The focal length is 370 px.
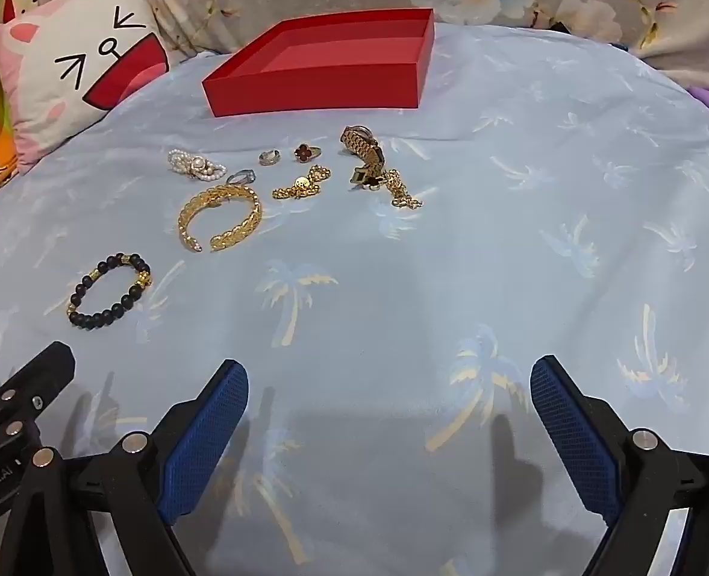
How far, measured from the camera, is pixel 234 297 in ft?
0.623

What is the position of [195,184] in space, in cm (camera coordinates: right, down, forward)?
(-13.2, -8.2, 27.7)

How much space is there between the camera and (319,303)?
18.1cm

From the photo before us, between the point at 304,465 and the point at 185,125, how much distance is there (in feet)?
1.321

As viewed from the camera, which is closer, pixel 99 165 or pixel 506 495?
pixel 506 495

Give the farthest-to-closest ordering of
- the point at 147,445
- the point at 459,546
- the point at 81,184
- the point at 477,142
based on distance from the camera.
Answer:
the point at 81,184 → the point at 477,142 → the point at 459,546 → the point at 147,445

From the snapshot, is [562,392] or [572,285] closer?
[562,392]

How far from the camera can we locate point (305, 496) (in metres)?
0.121

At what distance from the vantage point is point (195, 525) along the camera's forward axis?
0.374 ft

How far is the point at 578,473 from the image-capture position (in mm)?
73

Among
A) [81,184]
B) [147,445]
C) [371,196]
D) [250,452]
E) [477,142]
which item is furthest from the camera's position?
[81,184]

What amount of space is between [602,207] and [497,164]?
0.084 metres

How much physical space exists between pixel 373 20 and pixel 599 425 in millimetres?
576

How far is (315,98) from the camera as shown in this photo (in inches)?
13.49

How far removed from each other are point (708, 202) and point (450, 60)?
348 mm

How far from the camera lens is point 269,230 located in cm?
22.4

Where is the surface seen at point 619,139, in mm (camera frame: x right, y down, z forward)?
(248, -138, 266)

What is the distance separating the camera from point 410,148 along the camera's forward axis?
10.75 inches

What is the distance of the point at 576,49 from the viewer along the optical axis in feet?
1.266

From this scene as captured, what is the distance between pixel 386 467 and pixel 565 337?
9.6 centimetres

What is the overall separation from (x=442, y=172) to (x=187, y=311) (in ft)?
0.616

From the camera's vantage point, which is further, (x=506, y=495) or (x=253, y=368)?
(x=253, y=368)

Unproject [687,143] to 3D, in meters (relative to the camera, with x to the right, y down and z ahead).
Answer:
(0.362, -0.154, 0.262)
